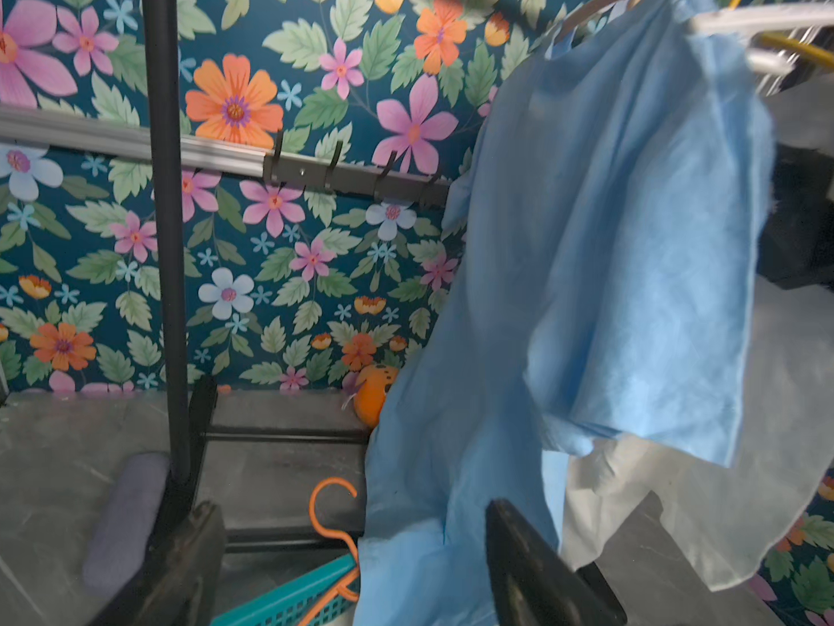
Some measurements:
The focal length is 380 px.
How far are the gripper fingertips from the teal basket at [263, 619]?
0.345 m away.
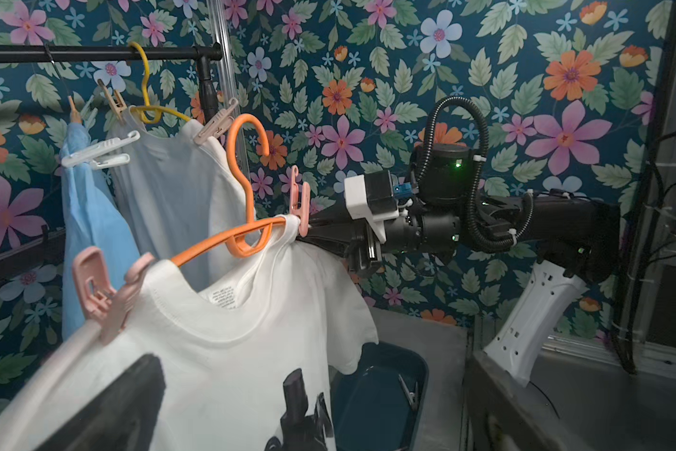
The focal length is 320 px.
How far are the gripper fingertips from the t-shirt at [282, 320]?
0.244 m away.
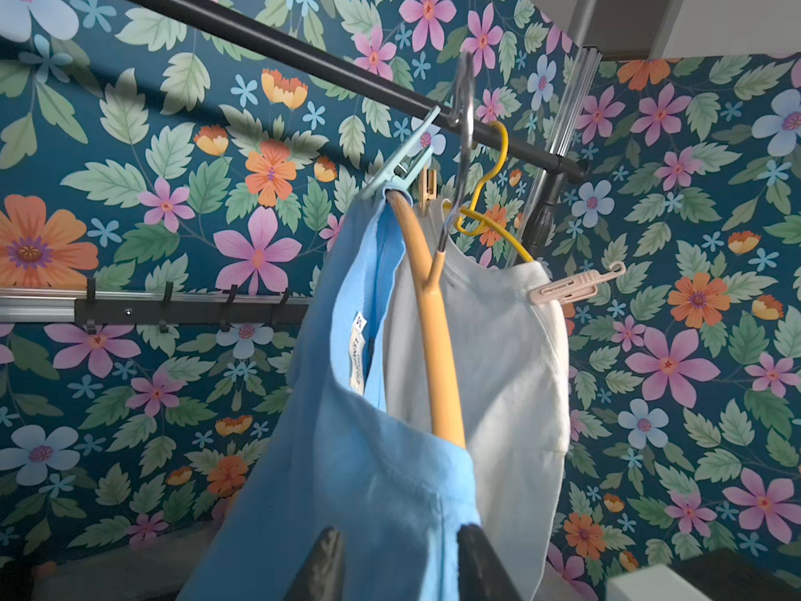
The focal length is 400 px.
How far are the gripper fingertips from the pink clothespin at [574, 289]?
0.299 m away.
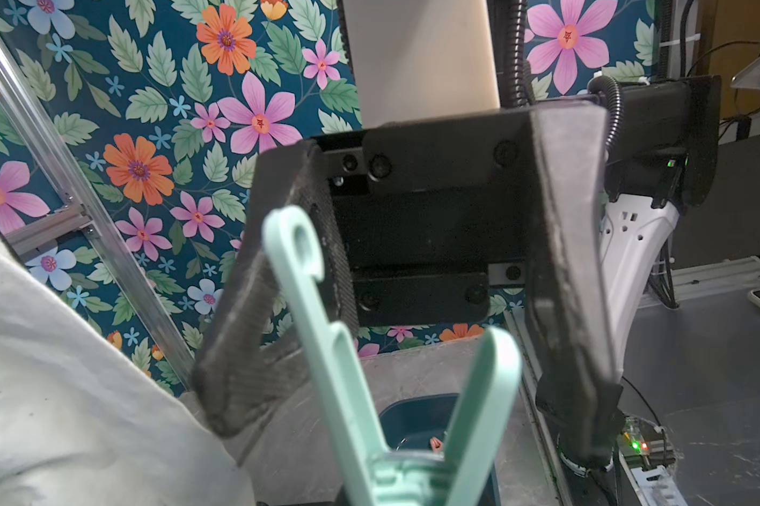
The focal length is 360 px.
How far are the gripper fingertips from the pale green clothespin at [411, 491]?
0.035 m away.
